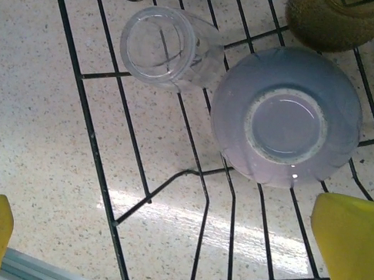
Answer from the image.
Right now, the upside-down lavender cup at x=286, y=114 is 5.3 in from the gripper tips.
